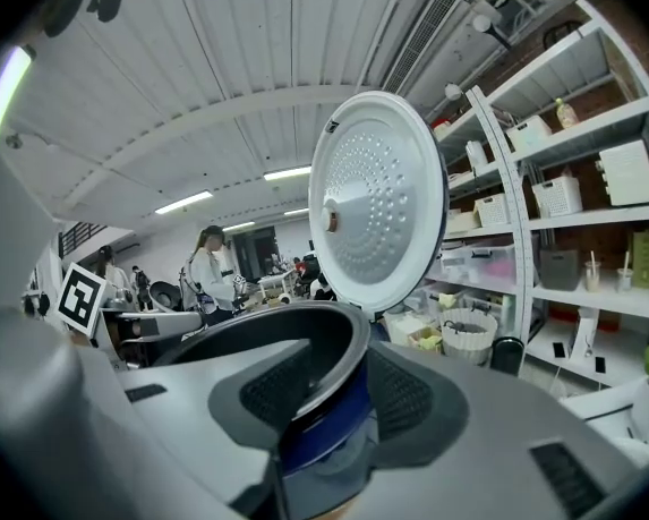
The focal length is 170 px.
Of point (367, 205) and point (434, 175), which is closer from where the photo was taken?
point (434, 175)

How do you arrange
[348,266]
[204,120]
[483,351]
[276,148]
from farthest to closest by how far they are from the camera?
[276,148] > [204,120] > [483,351] > [348,266]

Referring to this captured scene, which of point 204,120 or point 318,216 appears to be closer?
point 318,216

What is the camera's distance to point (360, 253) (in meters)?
0.211

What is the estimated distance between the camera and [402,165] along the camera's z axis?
0.134 metres

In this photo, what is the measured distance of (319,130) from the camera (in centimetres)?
212.5

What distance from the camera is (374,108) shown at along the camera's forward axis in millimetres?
134

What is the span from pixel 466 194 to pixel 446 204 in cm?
206.2

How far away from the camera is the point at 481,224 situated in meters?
1.004

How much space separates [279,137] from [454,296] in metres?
2.842

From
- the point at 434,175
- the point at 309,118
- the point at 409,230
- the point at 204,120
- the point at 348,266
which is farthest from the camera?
the point at 309,118

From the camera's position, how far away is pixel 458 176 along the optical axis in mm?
1038

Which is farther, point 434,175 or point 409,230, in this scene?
point 409,230

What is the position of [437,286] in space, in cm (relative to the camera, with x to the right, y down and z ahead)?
(119.4, 28.0, 159.6)

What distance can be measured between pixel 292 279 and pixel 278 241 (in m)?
1.534

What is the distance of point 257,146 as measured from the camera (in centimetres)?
220.1

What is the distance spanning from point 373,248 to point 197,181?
11.913 feet

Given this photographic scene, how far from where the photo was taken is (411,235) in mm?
140

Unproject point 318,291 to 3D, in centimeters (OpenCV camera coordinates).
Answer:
(-9.2, 50.8, 272.5)

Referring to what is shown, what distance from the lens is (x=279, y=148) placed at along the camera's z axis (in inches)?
93.97

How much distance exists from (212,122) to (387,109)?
6.940ft

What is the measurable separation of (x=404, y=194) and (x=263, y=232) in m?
6.056

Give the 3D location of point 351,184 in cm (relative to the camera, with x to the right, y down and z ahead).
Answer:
(3.4, -9.8, 20.9)
